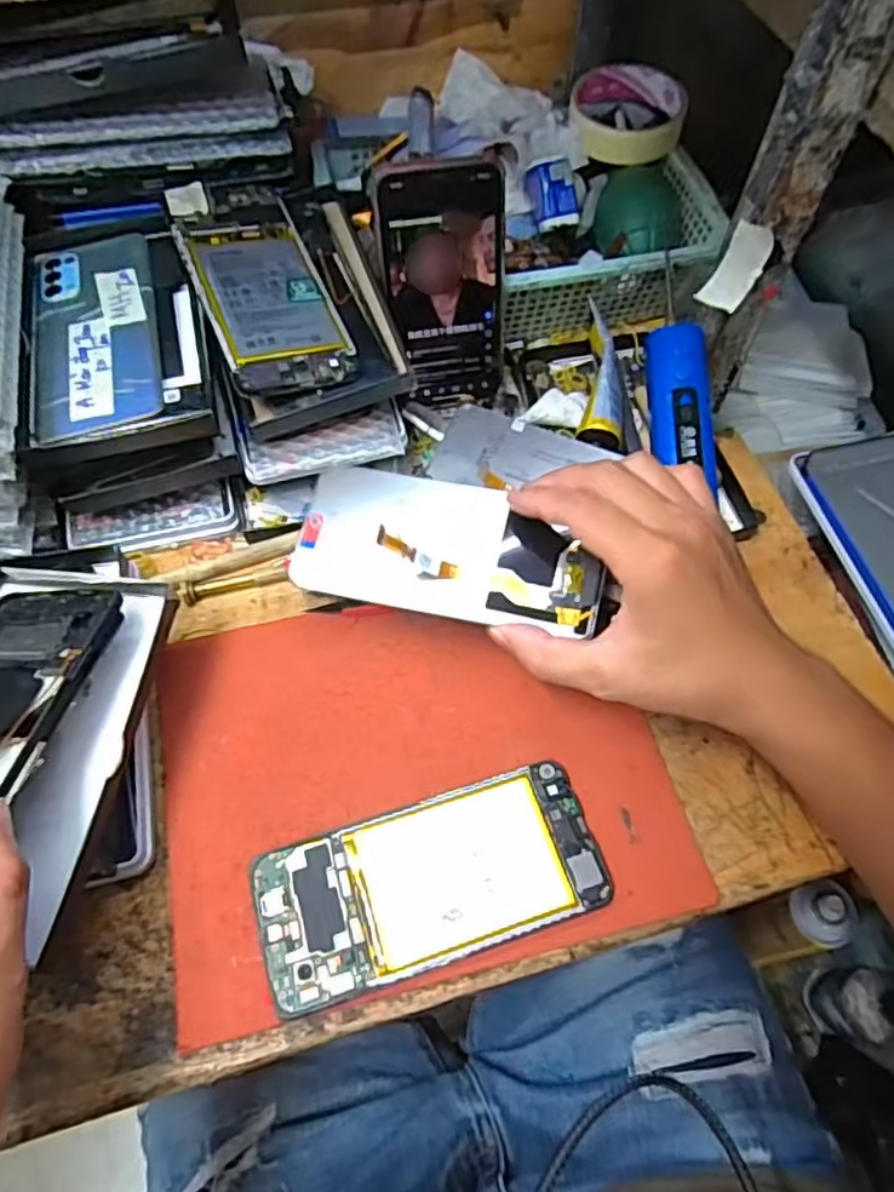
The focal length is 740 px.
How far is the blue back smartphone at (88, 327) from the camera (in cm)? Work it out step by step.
Edge pixels: (96, 241), (96, 437)
True span parallel to the image plane ≈ 11.5 cm
Span in the image = 437 - 241 = 196 px
Distance from the camera = focal length · true span / span in the image = 740 · 11.5 / 196 = 43.4 cm
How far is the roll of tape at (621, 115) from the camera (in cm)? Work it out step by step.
Edge pixels: (569, 113), (686, 113)
True span parallel to the image plane ≈ 8.7 cm
Span in the image = 686 - 569 = 117 px
Distance from the camera = focal length · true span / span in the image = 740 · 8.7 / 117 = 55.0 cm
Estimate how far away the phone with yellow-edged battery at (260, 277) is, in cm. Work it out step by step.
Edge pixels: (197, 182), (287, 394)
True span parallel to the image plane ≈ 13.8 cm
Span in the image = √((287 - 197)² + (394 - 182)²) = 230 px
Distance from the camera = focal length · true span / span in the image = 740 · 13.8 / 230 = 44.4 cm
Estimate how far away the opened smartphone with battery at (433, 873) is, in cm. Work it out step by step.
Edge pixels: (262, 946), (592, 832)
True span parallel to the image plane ≈ 16.8 cm
Span in the image = √((592 - 262)² + (946 - 832)²) = 349 px
Distance from the camera = focal length · true span / span in the image = 740 · 16.8 / 349 = 35.6 cm
